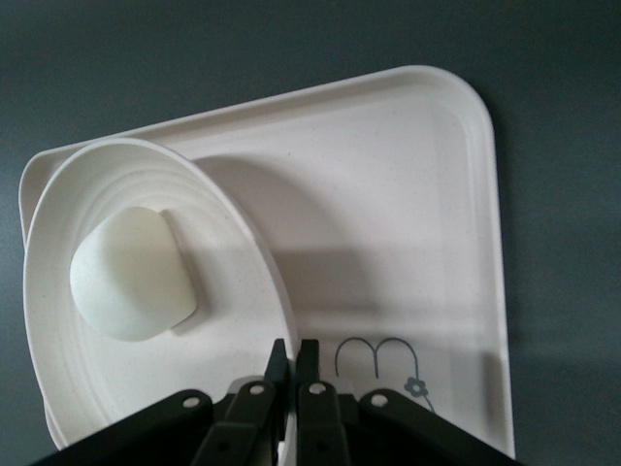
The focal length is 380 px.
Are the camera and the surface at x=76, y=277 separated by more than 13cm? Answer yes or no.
yes
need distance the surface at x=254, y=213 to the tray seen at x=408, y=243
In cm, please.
8.2cm
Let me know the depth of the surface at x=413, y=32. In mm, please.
170mm
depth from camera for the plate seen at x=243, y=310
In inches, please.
8.3in
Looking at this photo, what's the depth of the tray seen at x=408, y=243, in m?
0.175m
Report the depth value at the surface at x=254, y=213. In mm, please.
204mm
